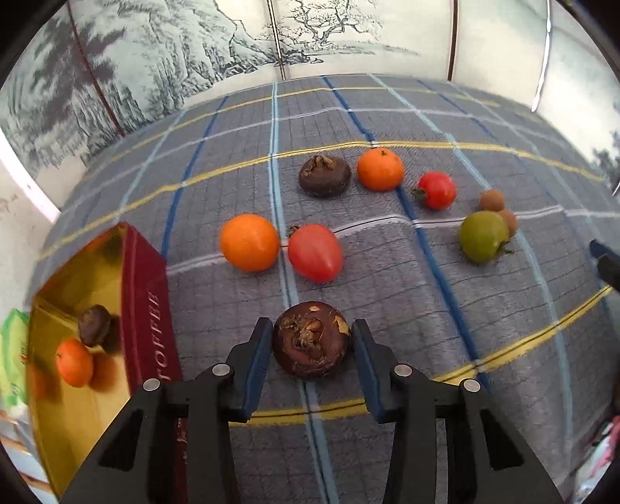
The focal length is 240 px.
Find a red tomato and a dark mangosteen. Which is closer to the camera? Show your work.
Red tomato: pixel (315, 252), depth: about 12.9 cm
Dark mangosteen: pixel (310, 340), depth: about 10.6 cm
Compare the depths: 10.6 < 12.9
Closer to the camera: dark mangosteen
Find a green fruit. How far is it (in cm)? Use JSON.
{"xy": [483, 235], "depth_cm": 12.0}
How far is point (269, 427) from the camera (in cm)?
10.5
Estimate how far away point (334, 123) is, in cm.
25.5
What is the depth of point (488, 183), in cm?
18.2
